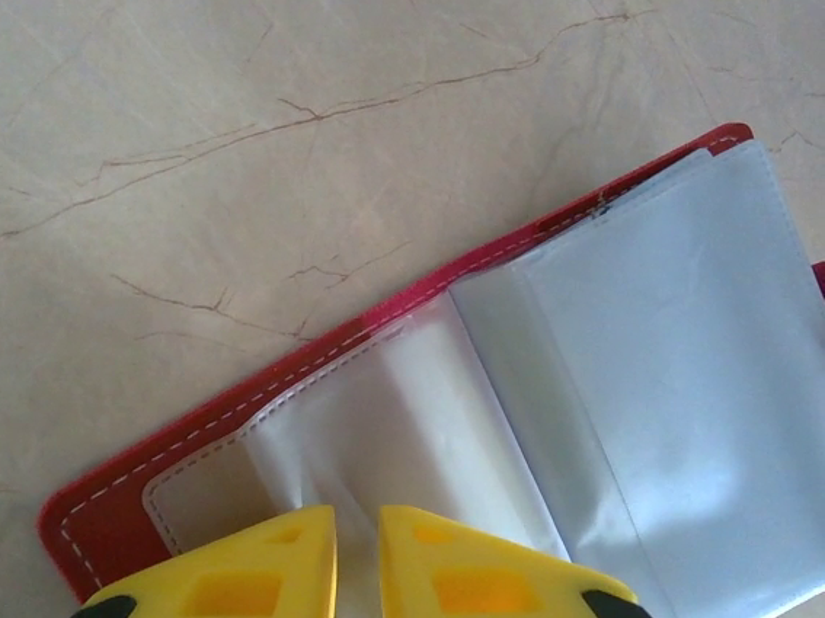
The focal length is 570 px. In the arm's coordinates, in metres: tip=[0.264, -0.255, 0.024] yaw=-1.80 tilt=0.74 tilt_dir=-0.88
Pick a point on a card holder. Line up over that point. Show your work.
Card holder: at (331, 359)
Where the gripper would land: (336, 527)
Error right in the image: about -0.001 m
Error up in the image: about 0.029 m
Image right, in the arm's axes = (cos(yaw), sin(yaw)) = (cos(-1.80), sin(-1.80)) = (-0.227, -0.974)
Image up, in the arm's axes = (-sin(yaw), cos(yaw)) = (0.974, -0.227)
Move = error right * image right + error up * image up = -0.001 * (-0.227, -0.974) + 0.029 * (0.974, -0.227) = (0.028, -0.006) m
New position = tip + move = (0.264, -0.255) + (0.028, -0.006) = (0.292, -0.261) m
Length of the move = sqrt(0.028^2 + (-0.006)^2) = 0.029 m
Already lined up (within 0.02 m)? 0.029 >= 0.02, so no
